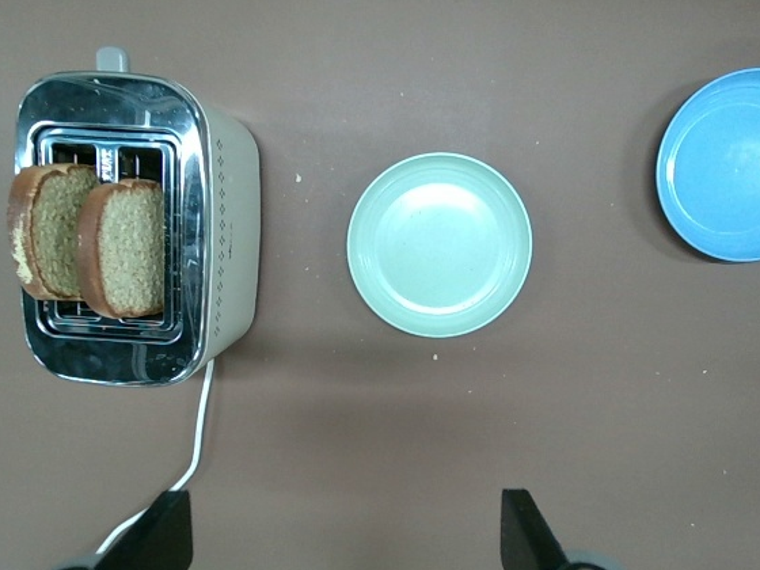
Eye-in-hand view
Operator: gripper needs to avoid the toaster — move left or right?
Robot: Right.
Operator: Pretend the robot grabs the round mint-green plate at (439, 234) and brings it to the toaster. Does the gripper carry it left or right in the frame?
Robot: Left.
Operator: Image-space vertical direction needed to move the toaster onto the round mint-green plate at (439, 234): up or down?
Robot: Down.
